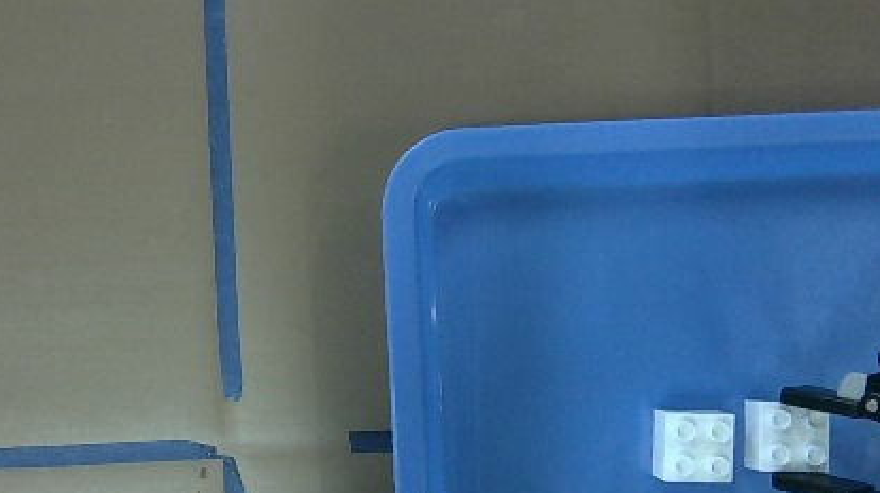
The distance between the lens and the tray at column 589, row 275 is 473 mm.
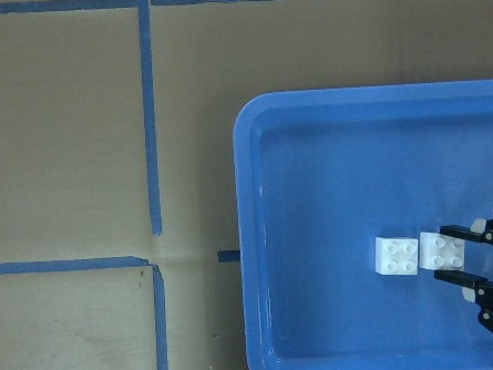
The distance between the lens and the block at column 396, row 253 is 455 mm.
